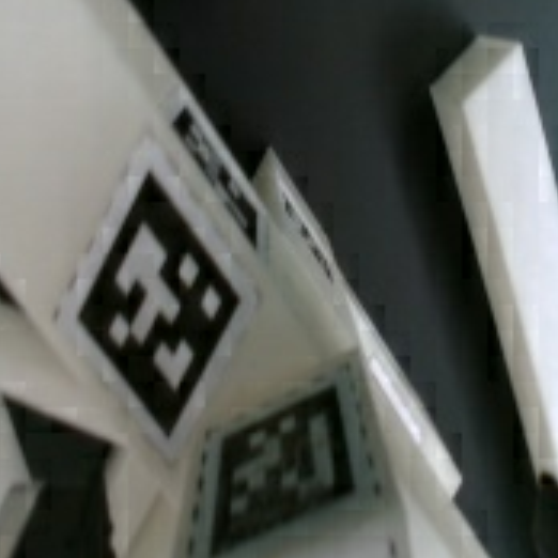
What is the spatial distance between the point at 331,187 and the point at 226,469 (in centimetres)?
12.0

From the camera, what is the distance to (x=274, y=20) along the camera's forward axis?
17.5cm

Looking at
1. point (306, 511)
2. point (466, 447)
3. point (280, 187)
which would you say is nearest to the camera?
point (306, 511)

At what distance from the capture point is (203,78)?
0.582 feet

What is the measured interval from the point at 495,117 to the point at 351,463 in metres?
0.114

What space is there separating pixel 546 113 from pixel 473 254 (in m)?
0.039

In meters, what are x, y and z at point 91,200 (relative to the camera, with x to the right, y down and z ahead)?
(-0.030, -0.007, 0.080)

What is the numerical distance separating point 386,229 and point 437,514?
10.4 cm

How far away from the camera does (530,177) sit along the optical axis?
0.158 m

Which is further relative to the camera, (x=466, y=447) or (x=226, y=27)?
(x=466, y=447)

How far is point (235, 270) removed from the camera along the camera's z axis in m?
0.083

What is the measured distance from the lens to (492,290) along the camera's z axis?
0.187 metres

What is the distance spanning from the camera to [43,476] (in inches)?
7.95

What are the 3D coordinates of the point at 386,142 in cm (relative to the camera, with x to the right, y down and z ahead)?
(4.0, -2.8, 18.5)

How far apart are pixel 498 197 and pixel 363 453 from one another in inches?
4.51

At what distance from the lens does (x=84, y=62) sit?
0.077 m

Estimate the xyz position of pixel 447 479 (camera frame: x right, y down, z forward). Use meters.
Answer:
(0.057, 0.038, 0.172)

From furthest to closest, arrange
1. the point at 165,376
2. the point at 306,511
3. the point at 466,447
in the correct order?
the point at 466,447
the point at 165,376
the point at 306,511

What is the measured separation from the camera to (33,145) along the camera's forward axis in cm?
7.9

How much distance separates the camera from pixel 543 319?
16.5 centimetres

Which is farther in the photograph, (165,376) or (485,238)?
(485,238)

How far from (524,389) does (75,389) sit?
0.158 m

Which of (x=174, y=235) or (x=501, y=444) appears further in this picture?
(x=501, y=444)
